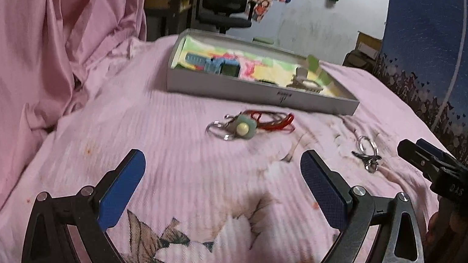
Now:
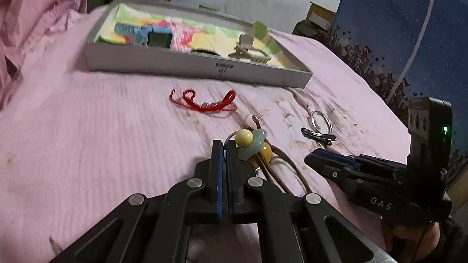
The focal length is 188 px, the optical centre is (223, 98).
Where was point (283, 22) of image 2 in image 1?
[334, 53]
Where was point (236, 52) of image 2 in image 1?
[293, 83]
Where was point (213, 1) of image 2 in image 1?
[267, 34]
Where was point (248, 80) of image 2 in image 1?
[303, 107]
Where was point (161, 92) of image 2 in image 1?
[233, 113]
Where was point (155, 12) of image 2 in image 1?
[218, 45]
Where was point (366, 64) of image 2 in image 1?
[413, 91]
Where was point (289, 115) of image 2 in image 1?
[339, 136]
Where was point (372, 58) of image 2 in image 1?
[418, 84]
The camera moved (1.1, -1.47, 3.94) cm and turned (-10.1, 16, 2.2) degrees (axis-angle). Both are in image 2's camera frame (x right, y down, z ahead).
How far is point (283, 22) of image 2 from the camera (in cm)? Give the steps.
Match in image 1: (334, 53)
Lens distortion: too large to triangulate
Depth by eye ~ 251.0 cm
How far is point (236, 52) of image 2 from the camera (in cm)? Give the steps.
Match in image 1: (293, 83)
Lens distortion: small
With the camera's turn undone = (293, 83) rotated by (10.1, -16, -2.2) degrees = (237, 49)
Disparity in y = 49 - 52 = -3 px, too small to triangulate
Depth by eye ~ 28.1 cm
